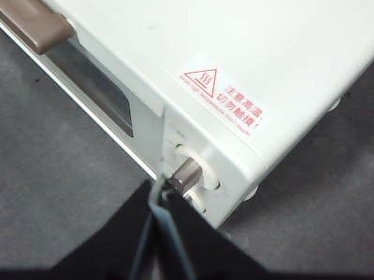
1. Checking: how far is point (224, 245) from my camera right now?
0.091 m.
2. I'm trying to tell which is farther from the camera, point (294, 2) or point (220, 271).
Point (294, 2).
3. Does the camera see point (133, 248) at a greater distance than point (160, 183)?
No.
4. From where this photo was taken, how far away is point (176, 204)?
0.110 m.
5. How much distance separates the camera from point (5, 122)?
0.420 m.
